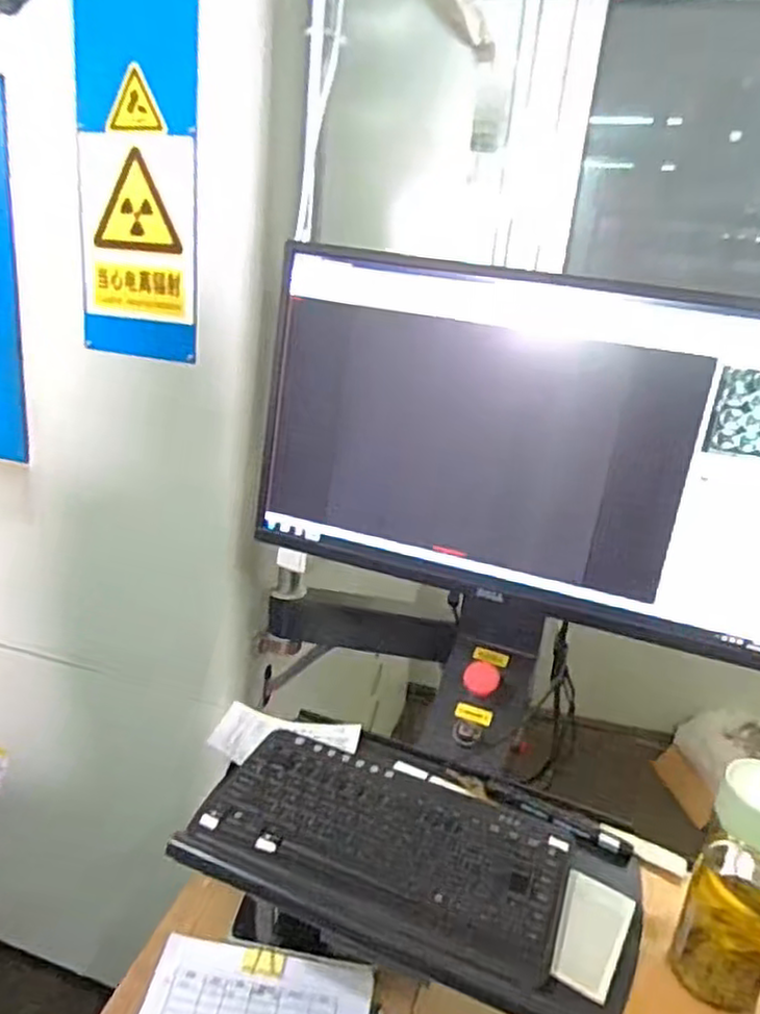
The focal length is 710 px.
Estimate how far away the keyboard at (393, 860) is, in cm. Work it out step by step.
Edges: (212, 793), (555, 936)
Physical size ~ 33.6 cm
Size in the image = sqrt((555 - 212)**2 + (936 - 793)**2) = 372 px
Distance = focal length * physical size / size in the image = 710 * 33.6 / 372 = 64.1 cm
